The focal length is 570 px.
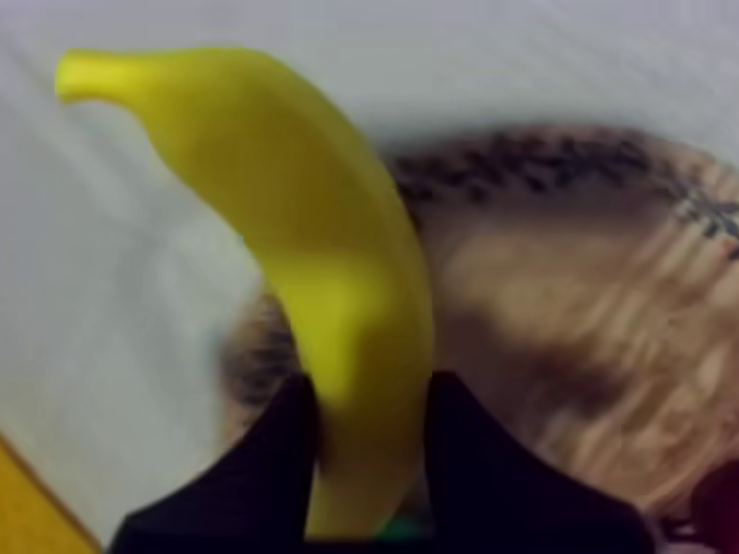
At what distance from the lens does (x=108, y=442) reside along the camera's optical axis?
30.6 cm

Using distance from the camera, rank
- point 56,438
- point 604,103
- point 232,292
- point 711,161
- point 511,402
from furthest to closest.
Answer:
point 56,438 > point 232,292 > point 511,402 > point 604,103 > point 711,161

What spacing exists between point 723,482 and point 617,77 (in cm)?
18.5

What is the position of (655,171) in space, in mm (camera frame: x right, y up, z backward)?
(113, 42, -202)

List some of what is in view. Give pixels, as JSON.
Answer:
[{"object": "banana", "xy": [309, 282]}]

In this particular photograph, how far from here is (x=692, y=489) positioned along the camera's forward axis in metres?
0.224

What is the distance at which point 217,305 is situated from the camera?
272mm

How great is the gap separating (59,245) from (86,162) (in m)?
0.052

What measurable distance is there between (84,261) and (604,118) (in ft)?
0.894

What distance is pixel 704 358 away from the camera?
0.214 meters

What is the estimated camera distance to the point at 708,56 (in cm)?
20.1

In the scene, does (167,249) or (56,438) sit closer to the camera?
(167,249)

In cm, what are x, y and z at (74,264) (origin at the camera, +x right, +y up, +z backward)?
(-16.7, 0.7, -29.3)

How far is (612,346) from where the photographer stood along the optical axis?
22.8 centimetres

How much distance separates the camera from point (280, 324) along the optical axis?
25.5cm

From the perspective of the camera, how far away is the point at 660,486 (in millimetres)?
229

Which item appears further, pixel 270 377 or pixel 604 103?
pixel 270 377

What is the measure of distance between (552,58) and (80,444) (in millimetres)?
337
